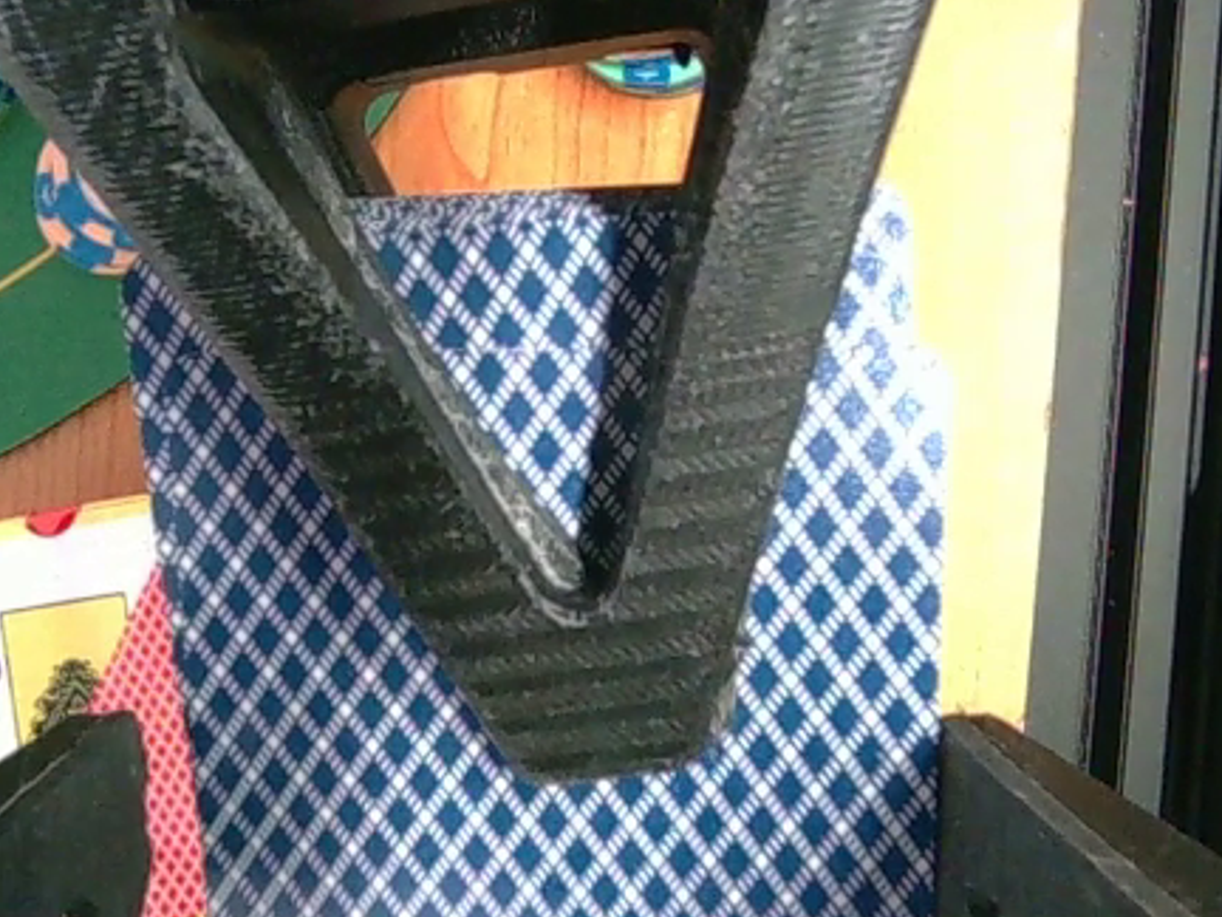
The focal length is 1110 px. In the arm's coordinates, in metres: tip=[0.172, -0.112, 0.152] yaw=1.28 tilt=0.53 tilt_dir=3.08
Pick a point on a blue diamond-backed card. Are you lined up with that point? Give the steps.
Blue diamond-backed card: at (451, 892)
Where the gripper would land: (621, 600)
Offset right in the picture ≈ 0.000 m
Offset up in the picture ≈ 0.003 m
Picture right, in the arm's axes = (cos(yaw), sin(yaw)) = (cos(1.28), sin(1.28)) = (0.287, 0.958)
Picture up, in the arm's axes = (-sin(yaw), cos(yaw)) = (-0.958, 0.287)
Move = offset right · picture right + offset up · picture up = 0.000 · (0.287, 0.958) + 0.003 · (-0.958, 0.287) = (-0.003, 0.001) m
Target = tip + move = (0.172, -0.112) + (-0.003, 0.001) = (0.169, -0.111) m
Distance to move = √((-0.003)² + 0.001²) = 0.003 m
Lined up (within 0.02 m)? 0.003 < 0.02, so yes
